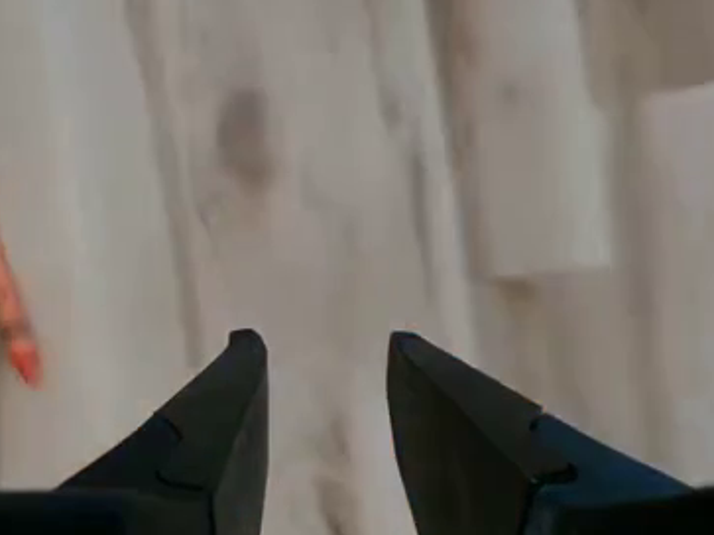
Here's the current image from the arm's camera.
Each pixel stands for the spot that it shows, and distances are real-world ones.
What's the length of the vector from the spot at pixel (103, 254) to the spot at pixel (569, 402)? 16.0 cm
What's the length of the vector from the spot at pixel (620, 335) to the spot at pixel (258, 30)? 15.0 cm
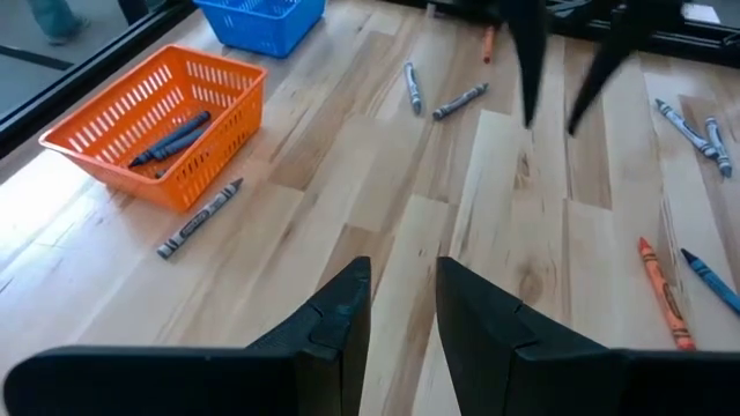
What's the length of the vector from the spot at pixel (535, 168) to the spot at pixel (694, 26)? 37.8 cm
What's the length of the vector from the spot at pixel (376, 78) to the spot at pixel (65, 135)? 30.3 cm
